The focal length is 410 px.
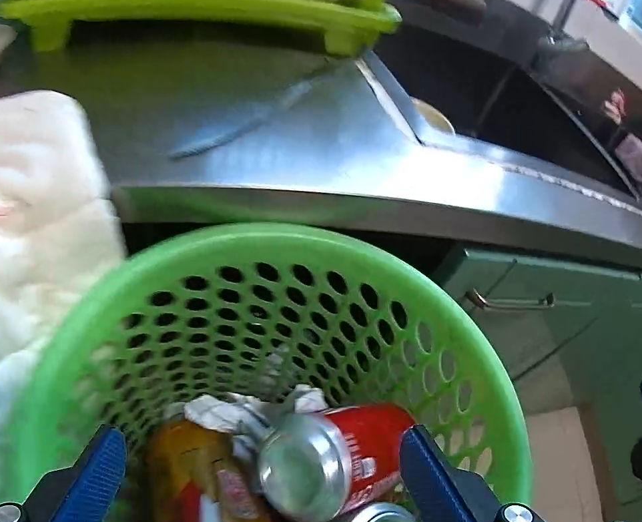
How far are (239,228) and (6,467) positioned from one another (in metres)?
0.180

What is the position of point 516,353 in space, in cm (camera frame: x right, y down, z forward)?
(28.1, 12.0, 52.9)

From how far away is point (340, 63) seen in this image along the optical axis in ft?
1.266

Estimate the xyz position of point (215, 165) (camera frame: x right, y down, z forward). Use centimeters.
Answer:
(-6.0, -5.7, 23.3)

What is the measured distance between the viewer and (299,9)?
32.6 centimetres

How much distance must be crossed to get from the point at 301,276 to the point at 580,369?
73.2cm

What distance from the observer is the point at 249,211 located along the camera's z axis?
23.9cm

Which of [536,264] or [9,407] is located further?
[536,264]

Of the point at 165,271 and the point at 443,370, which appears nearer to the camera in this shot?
the point at 165,271

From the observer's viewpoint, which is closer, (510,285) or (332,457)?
(332,457)

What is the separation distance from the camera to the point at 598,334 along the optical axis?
1.849 ft

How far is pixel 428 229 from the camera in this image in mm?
286

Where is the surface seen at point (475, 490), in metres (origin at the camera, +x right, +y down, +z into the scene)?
(0.039, 0.052, 0.082)

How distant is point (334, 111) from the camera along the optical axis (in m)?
0.311

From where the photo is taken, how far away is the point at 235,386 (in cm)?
35.1

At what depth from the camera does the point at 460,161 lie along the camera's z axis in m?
0.315

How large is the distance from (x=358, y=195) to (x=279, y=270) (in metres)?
0.068

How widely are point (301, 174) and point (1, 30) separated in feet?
1.156

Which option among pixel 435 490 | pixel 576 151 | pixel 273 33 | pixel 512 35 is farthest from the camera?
pixel 512 35

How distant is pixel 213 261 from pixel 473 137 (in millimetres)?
739

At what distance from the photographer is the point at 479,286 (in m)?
0.364

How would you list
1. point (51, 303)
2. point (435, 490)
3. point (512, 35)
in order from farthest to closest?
point (512, 35), point (51, 303), point (435, 490)

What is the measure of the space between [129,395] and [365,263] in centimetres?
18.0
